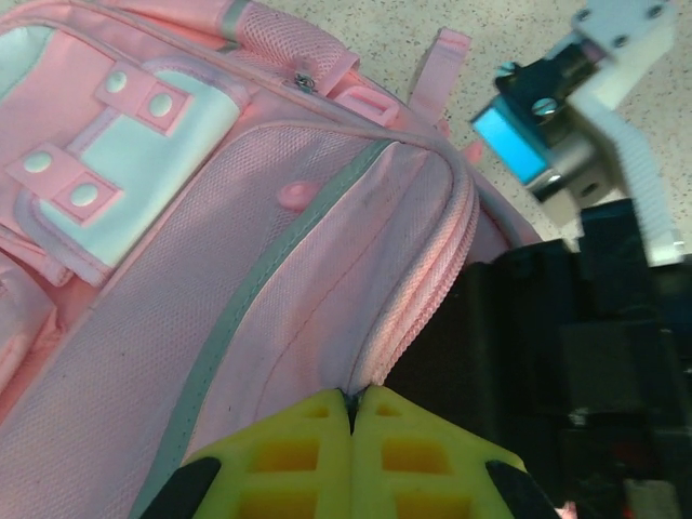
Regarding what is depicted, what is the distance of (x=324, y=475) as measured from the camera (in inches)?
2.31

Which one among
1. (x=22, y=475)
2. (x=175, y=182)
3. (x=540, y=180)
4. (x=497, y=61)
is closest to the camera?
(x=540, y=180)

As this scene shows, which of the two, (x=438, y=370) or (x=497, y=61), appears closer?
(x=438, y=370)

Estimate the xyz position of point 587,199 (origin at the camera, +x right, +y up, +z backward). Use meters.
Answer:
(0.079, 0.019, -0.137)

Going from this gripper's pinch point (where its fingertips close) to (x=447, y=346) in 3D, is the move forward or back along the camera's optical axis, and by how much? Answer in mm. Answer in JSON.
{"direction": "forward", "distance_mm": 20}

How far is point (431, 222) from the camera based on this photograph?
11.7 centimetres

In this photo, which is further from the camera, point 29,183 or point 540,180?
point 29,183

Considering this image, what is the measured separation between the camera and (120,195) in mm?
193

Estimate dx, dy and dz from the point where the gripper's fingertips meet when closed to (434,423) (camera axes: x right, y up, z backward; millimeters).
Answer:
(14, 5, 20)

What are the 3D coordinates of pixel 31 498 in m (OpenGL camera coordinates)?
(-0.108, -0.083, -0.144)

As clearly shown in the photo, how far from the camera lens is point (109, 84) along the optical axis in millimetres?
218

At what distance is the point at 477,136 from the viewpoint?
32.1 centimetres

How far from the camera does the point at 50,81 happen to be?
22.6cm

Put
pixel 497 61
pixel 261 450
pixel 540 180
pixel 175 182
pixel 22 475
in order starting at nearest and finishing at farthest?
pixel 261 450 → pixel 540 180 → pixel 22 475 → pixel 175 182 → pixel 497 61

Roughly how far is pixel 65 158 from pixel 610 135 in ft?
0.748

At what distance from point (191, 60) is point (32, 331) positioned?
0.149m

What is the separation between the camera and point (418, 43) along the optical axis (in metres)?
0.337

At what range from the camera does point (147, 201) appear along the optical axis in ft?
0.623

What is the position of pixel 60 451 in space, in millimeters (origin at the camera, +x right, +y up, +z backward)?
(-101, -68, -148)

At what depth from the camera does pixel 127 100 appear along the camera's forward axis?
0.213 metres

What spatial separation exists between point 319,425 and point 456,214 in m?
0.069

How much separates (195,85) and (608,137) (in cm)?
18.3

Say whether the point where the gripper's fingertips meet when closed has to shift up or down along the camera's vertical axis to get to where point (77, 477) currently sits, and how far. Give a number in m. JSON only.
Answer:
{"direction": "down", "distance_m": 0.041}

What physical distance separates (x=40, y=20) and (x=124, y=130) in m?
0.105

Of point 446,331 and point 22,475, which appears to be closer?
point 446,331

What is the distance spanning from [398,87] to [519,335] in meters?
0.268

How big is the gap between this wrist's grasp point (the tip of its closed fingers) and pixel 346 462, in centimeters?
3.2
